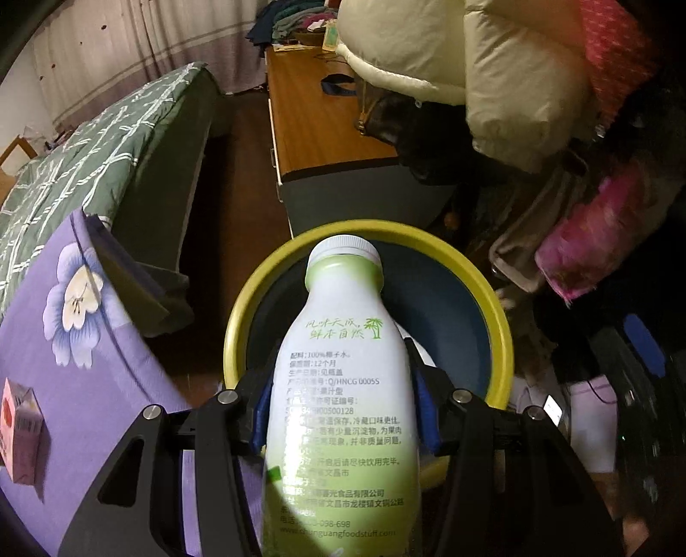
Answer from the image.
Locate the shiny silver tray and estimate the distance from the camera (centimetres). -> Not found
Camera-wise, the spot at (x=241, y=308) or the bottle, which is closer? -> The bottle
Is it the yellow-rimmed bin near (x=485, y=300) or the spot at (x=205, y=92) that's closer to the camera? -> The yellow-rimmed bin near (x=485, y=300)
